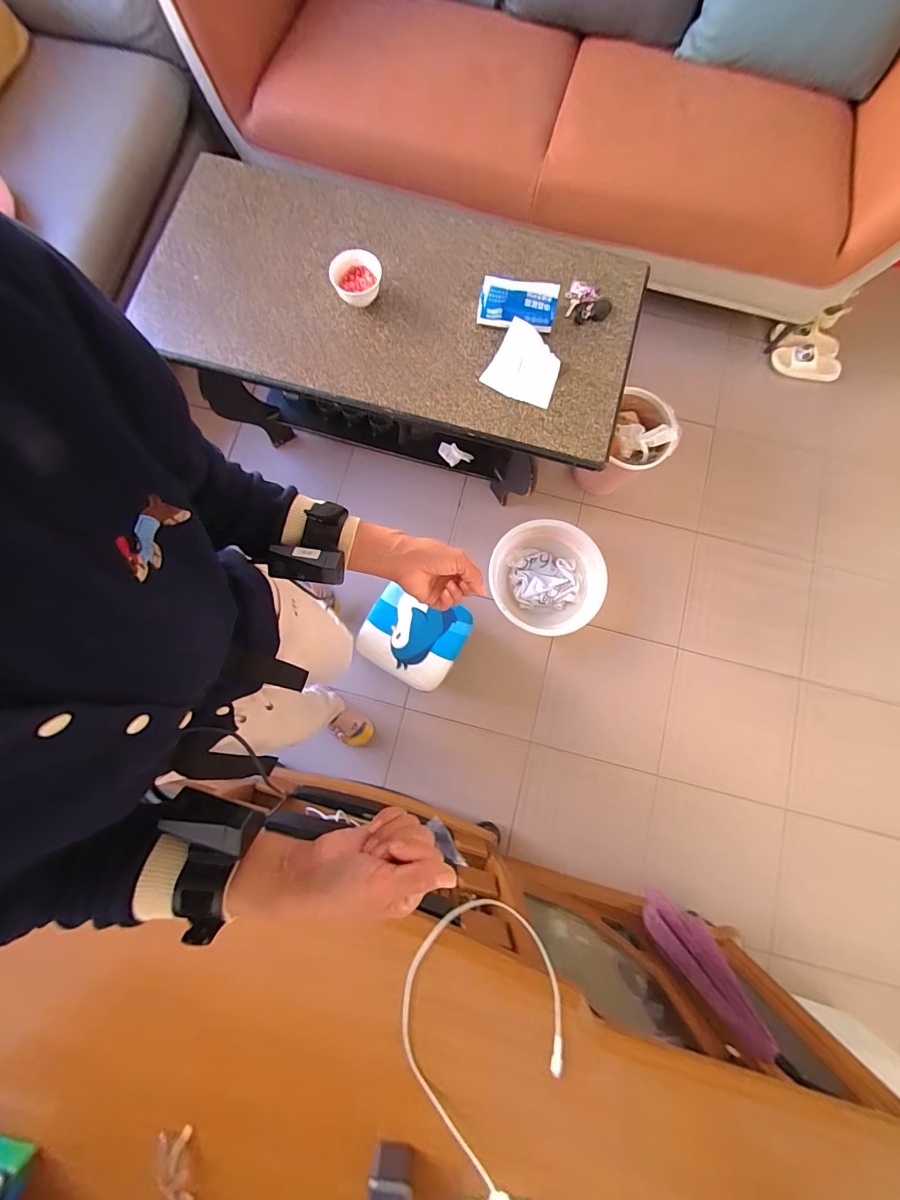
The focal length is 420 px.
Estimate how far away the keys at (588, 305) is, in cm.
100.1
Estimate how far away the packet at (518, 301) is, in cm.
94.7
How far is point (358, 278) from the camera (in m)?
0.94
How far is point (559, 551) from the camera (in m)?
1.25
